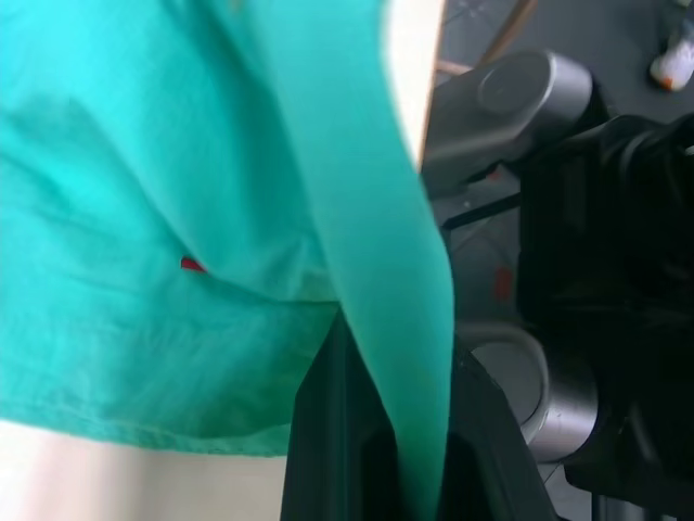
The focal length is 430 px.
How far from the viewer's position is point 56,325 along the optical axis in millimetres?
99

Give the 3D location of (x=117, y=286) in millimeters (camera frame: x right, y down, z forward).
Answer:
(-53, 5, 99)

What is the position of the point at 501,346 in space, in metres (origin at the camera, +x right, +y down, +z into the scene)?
(0.111, 0.060, 0.306)

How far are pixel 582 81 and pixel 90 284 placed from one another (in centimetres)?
37.3

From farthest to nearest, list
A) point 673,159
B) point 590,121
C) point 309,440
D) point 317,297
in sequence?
point 590,121, point 673,159, point 317,297, point 309,440

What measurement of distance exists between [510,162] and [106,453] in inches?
14.32

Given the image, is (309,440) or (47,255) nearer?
(309,440)

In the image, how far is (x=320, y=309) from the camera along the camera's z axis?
93 mm

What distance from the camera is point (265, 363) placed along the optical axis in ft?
0.307

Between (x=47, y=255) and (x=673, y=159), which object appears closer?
(x=47, y=255)

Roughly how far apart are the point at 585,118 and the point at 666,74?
1109 mm

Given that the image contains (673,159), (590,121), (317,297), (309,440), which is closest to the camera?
(309,440)

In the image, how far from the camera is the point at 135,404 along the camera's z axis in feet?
0.313

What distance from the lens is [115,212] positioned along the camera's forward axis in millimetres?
98

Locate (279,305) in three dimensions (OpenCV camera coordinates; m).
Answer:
(-0.015, 0.009, 0.095)

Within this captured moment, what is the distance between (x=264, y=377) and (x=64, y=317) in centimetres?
5.0

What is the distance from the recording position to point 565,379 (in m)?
0.277

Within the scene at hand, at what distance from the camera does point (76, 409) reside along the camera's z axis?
0.315 feet

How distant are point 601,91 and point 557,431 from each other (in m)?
0.266

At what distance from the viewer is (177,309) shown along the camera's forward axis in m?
0.097

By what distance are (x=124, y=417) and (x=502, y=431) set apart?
3.18 inches

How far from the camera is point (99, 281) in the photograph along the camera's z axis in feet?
0.326

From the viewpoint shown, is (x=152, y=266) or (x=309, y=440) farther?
(x=152, y=266)
